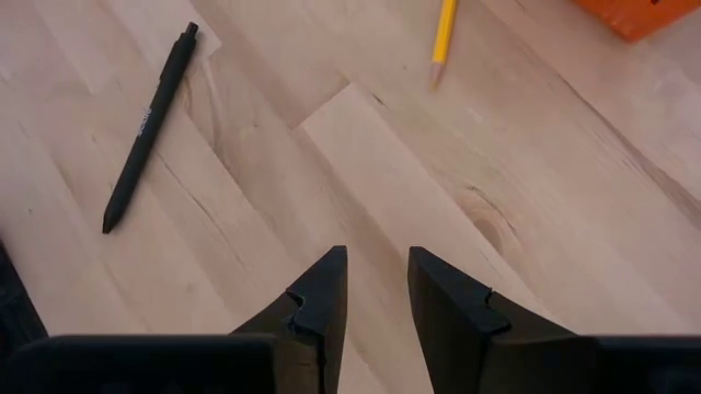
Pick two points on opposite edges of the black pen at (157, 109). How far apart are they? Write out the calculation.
True size ≈ 14.5 cm
Opposite edges: (105, 233), (194, 23)
Size in pixels = √((194 - 105)² + (233 - 23)²) = 228 px
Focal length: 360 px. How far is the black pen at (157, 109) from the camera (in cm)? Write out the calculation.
Distance from the camera = focal length × true size / size in pixels = 360 × 14.5 / 228 = 22.9 cm
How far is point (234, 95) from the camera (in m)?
0.225
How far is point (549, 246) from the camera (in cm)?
18.5
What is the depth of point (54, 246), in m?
0.224
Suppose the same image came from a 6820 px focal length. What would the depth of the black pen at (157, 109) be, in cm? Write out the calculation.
Distance from the camera = focal length × true size / size in pixels = 6820 × 14.5 / 228 = 433.7 cm
